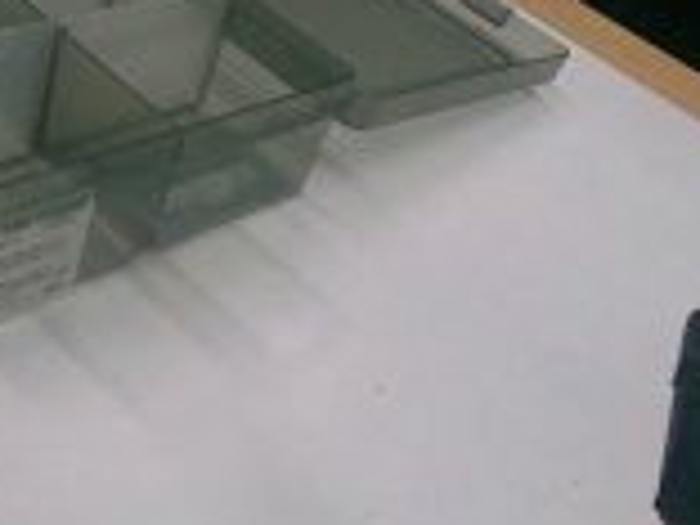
the spot at pixel (x=154, y=397) observed depth: 21.2 centimetres
distant one of the spot at pixel (x=226, y=325), the spot at pixel (x=181, y=96): The spot at pixel (x=181, y=96)
foreground pick, the spot at pixel (x=549, y=127) vs the spot at pixel (x=109, y=455): The spot at pixel (x=109, y=455)
farther from lens, the spot at pixel (x=289, y=428) or the spot at pixel (x=486, y=316): The spot at pixel (x=486, y=316)
